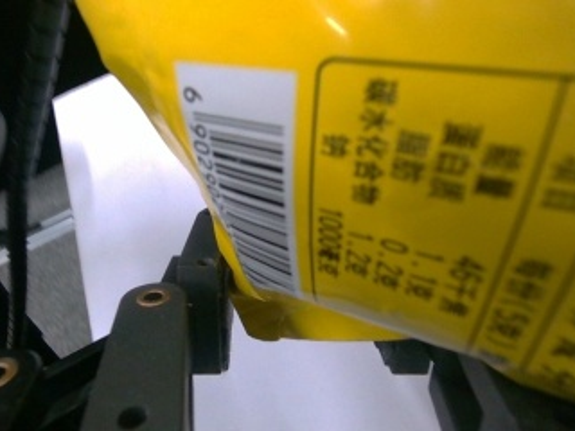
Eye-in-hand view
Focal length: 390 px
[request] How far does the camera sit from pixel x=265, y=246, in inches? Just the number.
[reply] 2.5
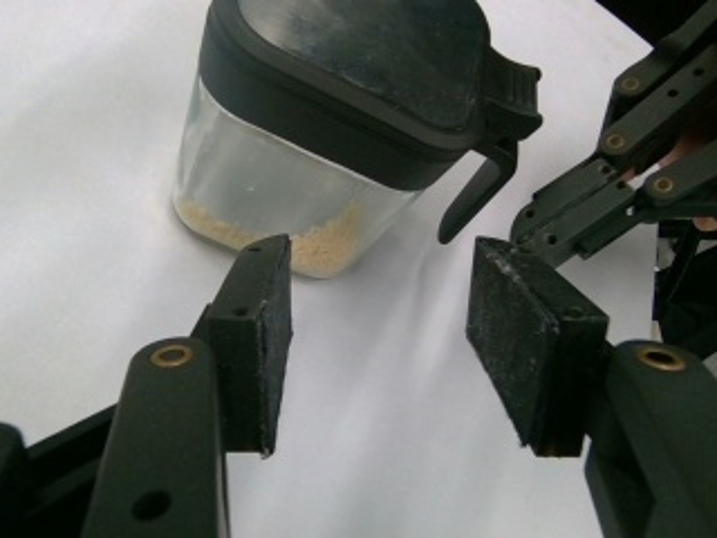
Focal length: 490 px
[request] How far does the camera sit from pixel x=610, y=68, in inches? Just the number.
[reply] 14.5
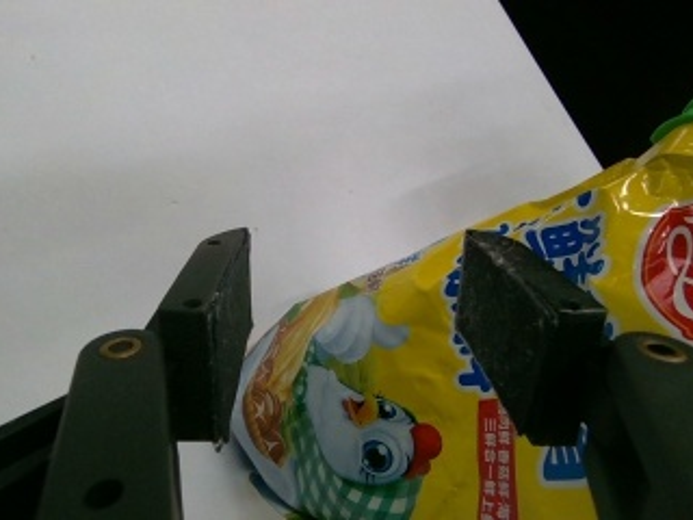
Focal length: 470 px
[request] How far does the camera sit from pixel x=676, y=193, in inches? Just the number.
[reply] 4.9
